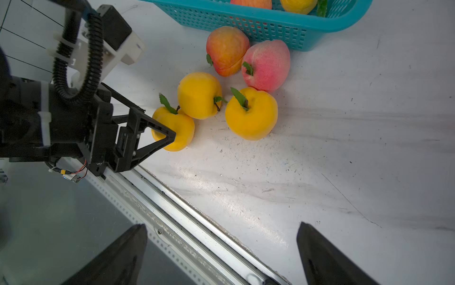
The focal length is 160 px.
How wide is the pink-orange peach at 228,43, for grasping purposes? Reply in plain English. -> Close to 6.8 centimetres.
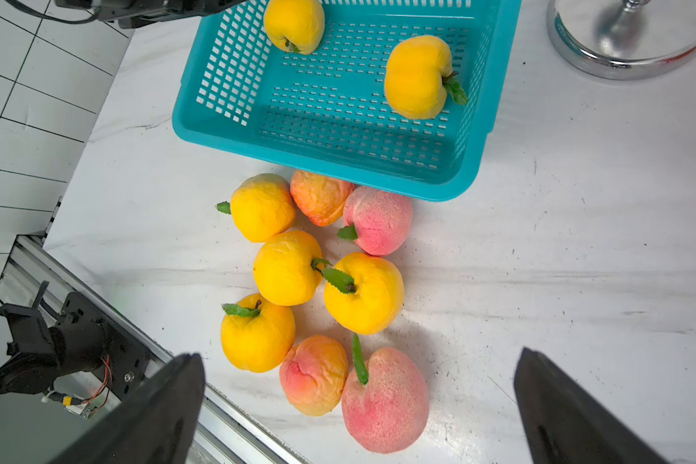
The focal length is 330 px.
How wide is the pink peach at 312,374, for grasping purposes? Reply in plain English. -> Close to 6.4 centimetres.
